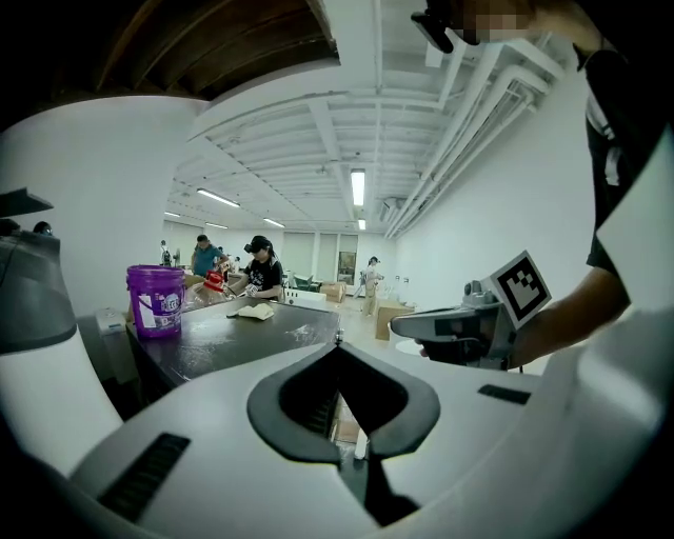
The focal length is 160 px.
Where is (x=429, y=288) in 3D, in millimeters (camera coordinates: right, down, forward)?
(1669, 377, 2596)

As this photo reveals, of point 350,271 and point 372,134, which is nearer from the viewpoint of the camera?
point 372,134

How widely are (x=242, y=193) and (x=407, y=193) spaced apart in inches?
147.83

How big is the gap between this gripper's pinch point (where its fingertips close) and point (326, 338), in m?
0.380

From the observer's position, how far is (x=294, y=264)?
191.26 inches

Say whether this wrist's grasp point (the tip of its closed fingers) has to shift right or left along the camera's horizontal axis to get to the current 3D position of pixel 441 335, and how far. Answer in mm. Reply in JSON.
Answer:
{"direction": "right", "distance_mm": 104}

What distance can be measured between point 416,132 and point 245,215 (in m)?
4.896

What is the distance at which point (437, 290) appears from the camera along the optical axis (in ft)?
7.487

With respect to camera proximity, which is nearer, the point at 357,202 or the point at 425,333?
the point at 425,333

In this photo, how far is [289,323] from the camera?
528mm

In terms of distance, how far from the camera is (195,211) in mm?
3861

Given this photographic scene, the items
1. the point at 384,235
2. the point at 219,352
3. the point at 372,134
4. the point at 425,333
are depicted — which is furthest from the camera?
the point at 384,235

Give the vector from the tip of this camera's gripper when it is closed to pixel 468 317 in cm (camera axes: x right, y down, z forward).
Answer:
(13.0, -0.2, 2.4)

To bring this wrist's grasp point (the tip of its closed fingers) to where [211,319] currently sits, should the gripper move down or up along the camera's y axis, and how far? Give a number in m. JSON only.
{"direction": "down", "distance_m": 0.121}

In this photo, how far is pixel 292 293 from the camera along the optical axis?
343.2cm

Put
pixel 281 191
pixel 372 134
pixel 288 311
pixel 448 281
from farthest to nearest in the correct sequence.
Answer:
pixel 281 191 → pixel 448 281 → pixel 372 134 → pixel 288 311

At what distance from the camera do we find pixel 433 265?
2528 mm

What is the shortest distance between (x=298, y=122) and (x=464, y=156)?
6.146 feet

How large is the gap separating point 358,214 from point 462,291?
10.752 ft

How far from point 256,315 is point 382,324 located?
8.684 ft

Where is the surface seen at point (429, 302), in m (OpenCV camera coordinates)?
(1.635, 0.610, 2.523)

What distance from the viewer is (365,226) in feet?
14.652

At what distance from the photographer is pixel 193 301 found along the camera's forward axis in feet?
2.131

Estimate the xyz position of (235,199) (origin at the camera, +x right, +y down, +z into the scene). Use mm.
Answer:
(-2714, -1857, 3696)

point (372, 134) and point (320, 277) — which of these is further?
point (320, 277)

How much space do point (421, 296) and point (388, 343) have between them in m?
1.143

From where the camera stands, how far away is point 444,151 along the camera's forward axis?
1.227 meters
